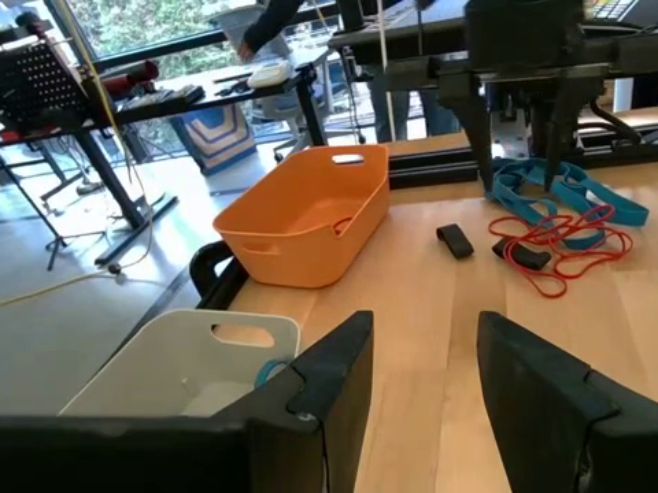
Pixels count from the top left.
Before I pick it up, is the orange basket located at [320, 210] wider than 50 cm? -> no
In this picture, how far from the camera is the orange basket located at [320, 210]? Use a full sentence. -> The camera sees the orange basket located at [320, 210] at a depth of 60.0 cm.
